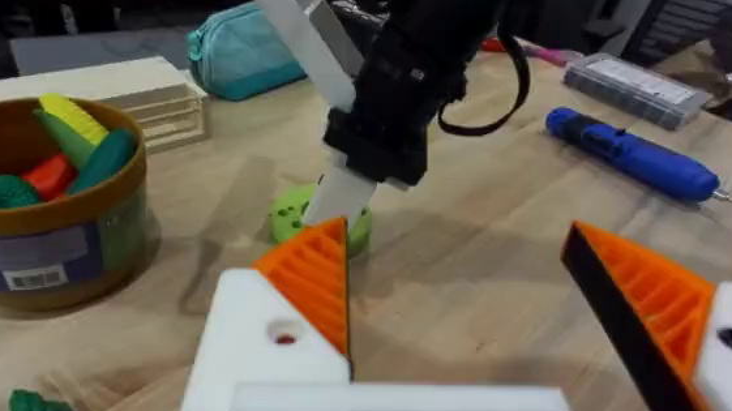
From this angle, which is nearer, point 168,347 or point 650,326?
point 650,326

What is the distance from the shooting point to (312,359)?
101mm

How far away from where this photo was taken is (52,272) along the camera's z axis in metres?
0.288

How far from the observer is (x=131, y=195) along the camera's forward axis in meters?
0.308

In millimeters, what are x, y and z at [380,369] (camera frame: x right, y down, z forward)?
(10, 112, 323)

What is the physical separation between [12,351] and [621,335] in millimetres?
336

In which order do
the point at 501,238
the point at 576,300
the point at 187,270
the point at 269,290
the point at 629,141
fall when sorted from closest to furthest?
the point at 269,290 < the point at 187,270 < the point at 576,300 < the point at 501,238 < the point at 629,141

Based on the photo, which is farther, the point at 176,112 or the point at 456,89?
the point at 176,112

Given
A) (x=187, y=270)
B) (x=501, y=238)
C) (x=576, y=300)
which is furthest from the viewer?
(x=501, y=238)

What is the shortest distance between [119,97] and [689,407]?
0.492 m

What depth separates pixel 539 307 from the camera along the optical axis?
39.6 centimetres

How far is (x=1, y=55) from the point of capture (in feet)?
7.448

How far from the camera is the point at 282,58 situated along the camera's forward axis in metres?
0.632

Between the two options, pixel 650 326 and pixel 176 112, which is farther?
pixel 176 112

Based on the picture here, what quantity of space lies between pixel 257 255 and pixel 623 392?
291 mm

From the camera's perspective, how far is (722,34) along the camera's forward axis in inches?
62.76

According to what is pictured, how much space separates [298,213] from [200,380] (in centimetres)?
31.6

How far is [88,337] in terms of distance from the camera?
0.305 meters

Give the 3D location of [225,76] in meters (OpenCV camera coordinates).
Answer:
(-0.171, -0.156, 0.573)

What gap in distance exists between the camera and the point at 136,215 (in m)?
0.322

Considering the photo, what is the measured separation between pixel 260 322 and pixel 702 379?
98mm

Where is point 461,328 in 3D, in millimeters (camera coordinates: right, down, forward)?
(73, 94, 364)

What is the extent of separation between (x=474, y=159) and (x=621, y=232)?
0.569 feet
